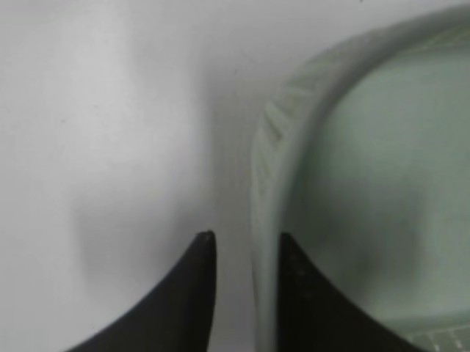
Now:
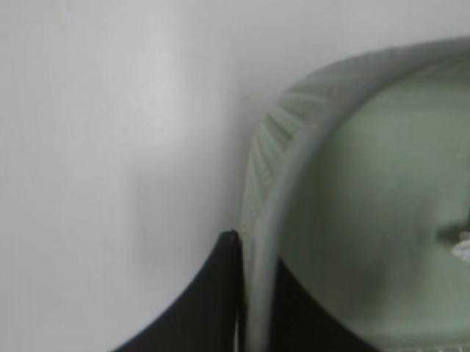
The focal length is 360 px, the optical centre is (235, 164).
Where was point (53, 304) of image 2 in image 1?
out of view
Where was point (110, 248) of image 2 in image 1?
out of view
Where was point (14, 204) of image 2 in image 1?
out of view
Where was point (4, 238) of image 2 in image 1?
out of view
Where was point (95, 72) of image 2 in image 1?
out of view
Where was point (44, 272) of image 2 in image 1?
out of view
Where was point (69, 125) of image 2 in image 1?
out of view
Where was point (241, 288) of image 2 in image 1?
on the gripper
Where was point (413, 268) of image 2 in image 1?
out of view
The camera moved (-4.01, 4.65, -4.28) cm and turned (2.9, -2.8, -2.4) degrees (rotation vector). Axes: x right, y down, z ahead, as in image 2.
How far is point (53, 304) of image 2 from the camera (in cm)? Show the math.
Same point in image 1: out of view, so can't triangulate
Depth by eye ≈ 21.6 cm
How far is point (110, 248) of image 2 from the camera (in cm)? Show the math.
Same point in image 1: out of view, so can't triangulate
Depth by eye ≈ 20.8 cm
